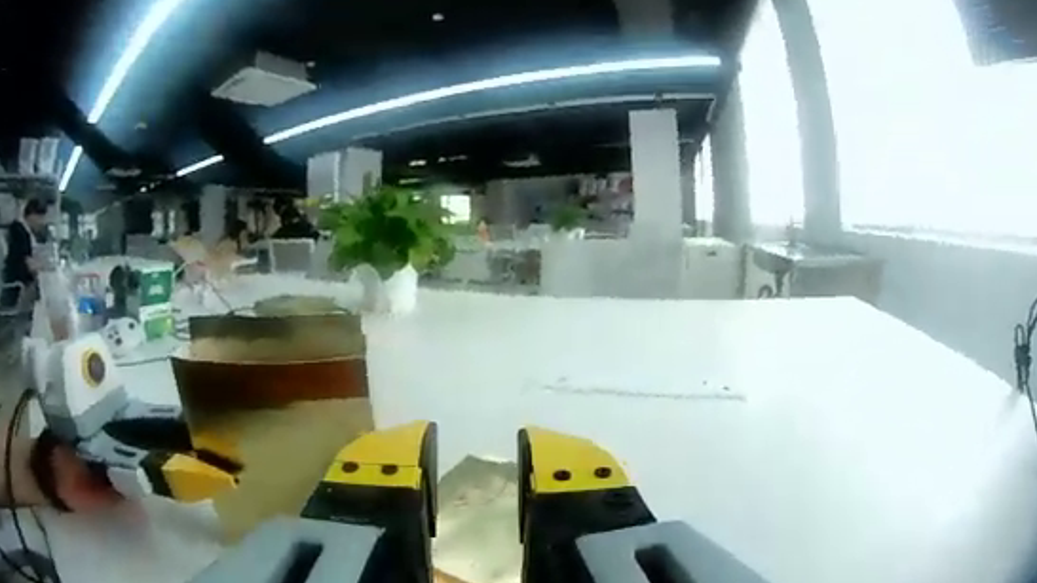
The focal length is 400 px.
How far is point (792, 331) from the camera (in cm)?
60.0
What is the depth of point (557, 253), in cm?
128.2
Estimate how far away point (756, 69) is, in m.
2.86
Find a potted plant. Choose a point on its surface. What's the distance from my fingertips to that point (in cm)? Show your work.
Where the fingertips would meet: at (525, 398), depth ≈ 12.8 cm
Potted plant: at (388, 232), depth ≈ 88.6 cm
Forward = object depth - fingertip depth = 88.6 - 12.8 = 75.8 cm
Right of the fingertips ≈ -24.5 cm
Down from the fingertips ≈ -5.9 cm
Total distance = sqrt(forward^2 + right^2 + down^2) = sqrt(75.8^2 + (-24.5)^2 + (-5.9)^2) = 79.9 cm
